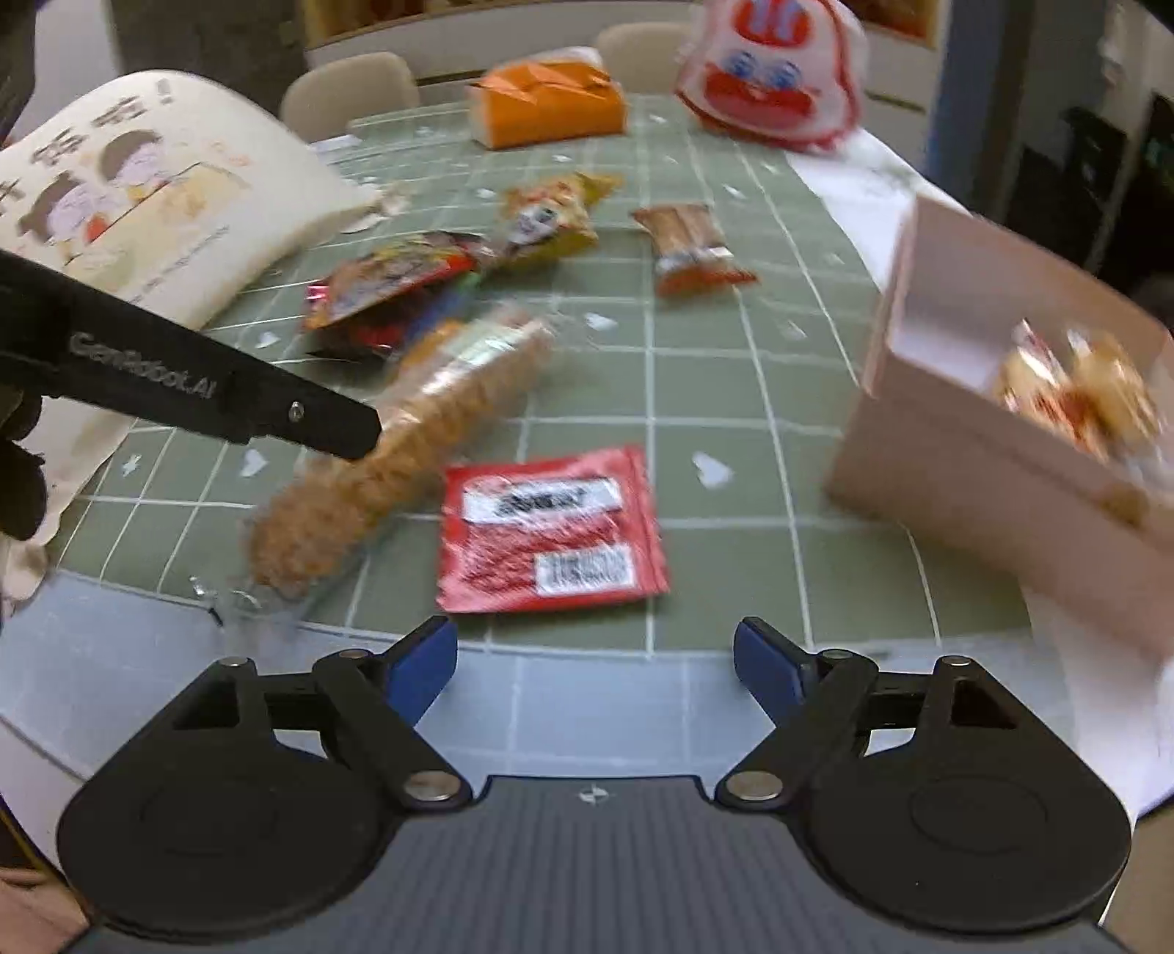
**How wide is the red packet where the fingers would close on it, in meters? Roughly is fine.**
0.07 meters

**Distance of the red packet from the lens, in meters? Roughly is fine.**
0.18 meters

